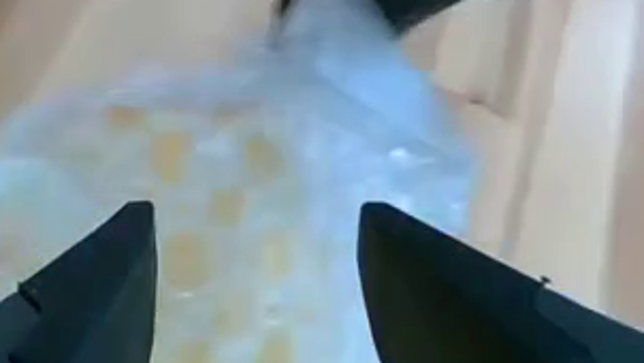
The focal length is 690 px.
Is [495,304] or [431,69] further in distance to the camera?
[431,69]

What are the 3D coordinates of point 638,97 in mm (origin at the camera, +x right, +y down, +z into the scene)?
(139, -39, 333)

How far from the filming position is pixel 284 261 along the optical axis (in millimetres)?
219

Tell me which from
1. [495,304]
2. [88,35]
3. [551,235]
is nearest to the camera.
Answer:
[495,304]

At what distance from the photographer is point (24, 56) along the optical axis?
221 millimetres

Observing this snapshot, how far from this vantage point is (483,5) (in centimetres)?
31.3

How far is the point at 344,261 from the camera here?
0.724 feet

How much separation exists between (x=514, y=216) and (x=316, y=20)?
13.9 centimetres

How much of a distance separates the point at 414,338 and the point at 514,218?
8.02 inches

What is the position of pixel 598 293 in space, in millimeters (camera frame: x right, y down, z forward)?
(103, 42, 289)

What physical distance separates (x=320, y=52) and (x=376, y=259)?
96 mm

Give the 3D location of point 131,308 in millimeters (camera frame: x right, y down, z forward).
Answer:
(-22, 15, 80)

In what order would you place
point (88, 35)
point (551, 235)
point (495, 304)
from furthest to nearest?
point (551, 235), point (88, 35), point (495, 304)

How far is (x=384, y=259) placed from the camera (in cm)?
9.8

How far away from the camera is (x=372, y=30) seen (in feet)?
0.612

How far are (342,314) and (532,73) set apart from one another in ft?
0.489

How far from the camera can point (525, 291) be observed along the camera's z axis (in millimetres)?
80

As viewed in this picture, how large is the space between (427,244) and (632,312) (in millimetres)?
230

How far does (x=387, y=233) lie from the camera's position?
9.7 cm

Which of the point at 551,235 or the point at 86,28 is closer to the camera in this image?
the point at 86,28

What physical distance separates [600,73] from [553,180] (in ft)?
0.209

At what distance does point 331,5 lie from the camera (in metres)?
0.179
